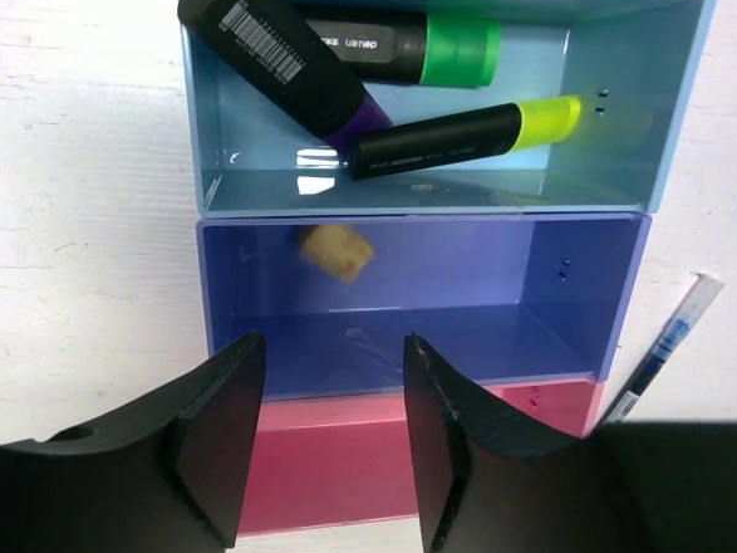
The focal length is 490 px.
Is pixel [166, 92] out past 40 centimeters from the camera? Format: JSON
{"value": false}

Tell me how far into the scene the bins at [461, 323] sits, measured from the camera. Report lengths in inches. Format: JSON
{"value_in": 10.1}

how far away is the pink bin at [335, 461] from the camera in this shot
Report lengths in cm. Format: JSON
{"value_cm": 26.4}

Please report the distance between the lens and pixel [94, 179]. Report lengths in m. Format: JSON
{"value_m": 0.216}

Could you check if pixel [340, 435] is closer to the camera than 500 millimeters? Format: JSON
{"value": true}

